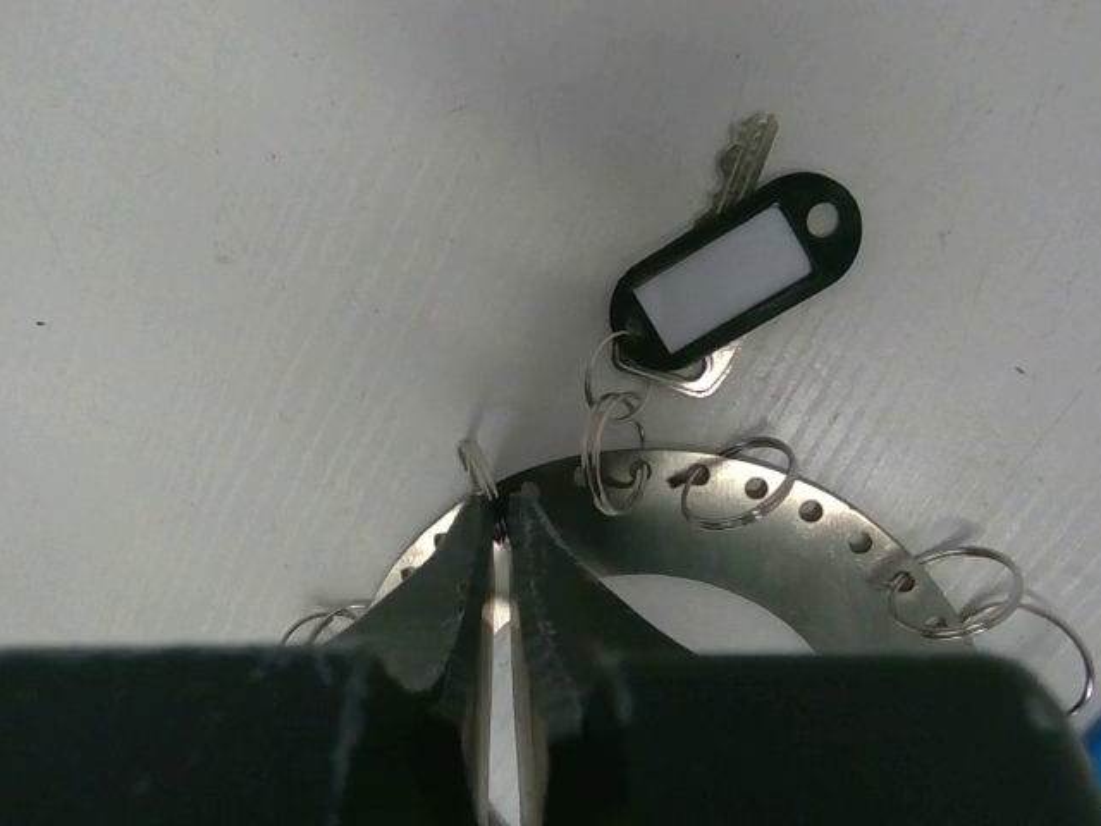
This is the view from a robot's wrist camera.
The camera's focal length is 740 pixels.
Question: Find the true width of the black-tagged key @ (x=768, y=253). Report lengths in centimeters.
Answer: 2.3cm

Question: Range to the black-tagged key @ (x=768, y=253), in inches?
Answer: 5.7in

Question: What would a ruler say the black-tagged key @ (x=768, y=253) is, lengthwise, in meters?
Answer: 0.051m

